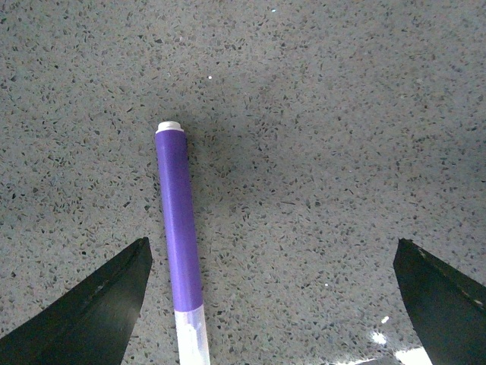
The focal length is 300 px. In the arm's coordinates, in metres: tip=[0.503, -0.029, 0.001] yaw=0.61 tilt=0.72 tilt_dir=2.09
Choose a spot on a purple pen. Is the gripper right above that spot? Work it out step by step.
Purple pen: pixel (180, 229)
Spot straight below the gripper: (248, 248)
Gap right in the image ≈ -0.035 m
Gap up in the image ≈ 0.009 m
Image right, in the arm's axes = (cos(yaw), sin(yaw)) = (cos(0.61), sin(0.61)) = (0.820, 0.573)
Image up, in the arm's axes = (-sin(yaw), cos(yaw)) = (-0.573, 0.820)
Move = gap right · image right + gap up · image up = -0.035 · (0.820, 0.573) + 0.009 · (-0.573, 0.820) = (-0.034, -0.013) m
Target = tip + move = (0.503, -0.029) + (-0.034, -0.013) = (0.469, -0.042) m
Length of the move = √((-0.034)² + (-0.013)²) = 0.036 m
Lined up (within 0.02 m)? 0.036 ≥ 0.02, so no
